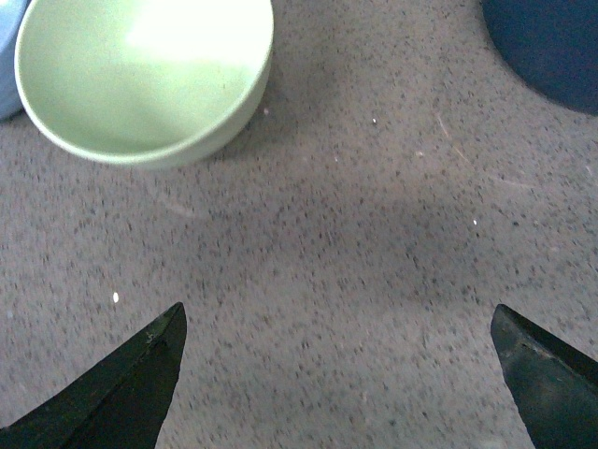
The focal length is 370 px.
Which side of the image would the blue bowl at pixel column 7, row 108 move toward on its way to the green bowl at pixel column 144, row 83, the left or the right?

Right

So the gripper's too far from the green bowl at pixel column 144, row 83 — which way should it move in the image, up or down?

Up

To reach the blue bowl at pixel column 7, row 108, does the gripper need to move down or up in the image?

Up

